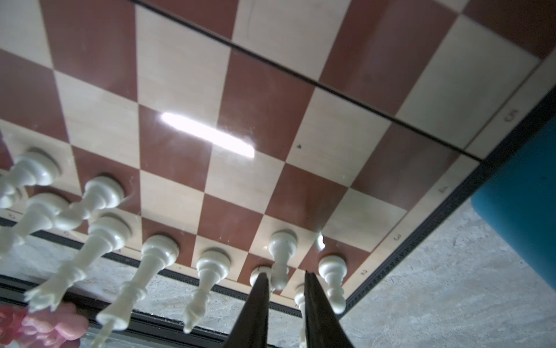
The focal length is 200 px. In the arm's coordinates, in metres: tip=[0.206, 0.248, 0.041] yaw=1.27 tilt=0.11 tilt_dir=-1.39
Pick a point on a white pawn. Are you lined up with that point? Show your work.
White pawn: pixel (281, 250)
Going straight down, the gripper lands at: (283, 283)
Error right in the image ≈ -0.002 m
Error up in the image ≈ 0.007 m
Image right, in the arm's axes = (cos(yaw), sin(yaw)) = (cos(1.27), sin(1.27)) = (0.296, 0.955)
Image up, in the arm's axes = (-sin(yaw), cos(yaw)) = (-0.955, 0.296)
Move = error right · image right + error up · image up = -0.002 · (0.296, 0.955) + 0.007 · (-0.955, 0.296) = (-0.007, 0.000) m
Target = tip + move = (0.206, 0.248) + (-0.007, 0.000) = (0.199, 0.248) m
Distance to move = √((-0.007)² + 0.000²) = 0.007 m
Lined up (within 0.02 m)? 0.007 < 0.02, so yes
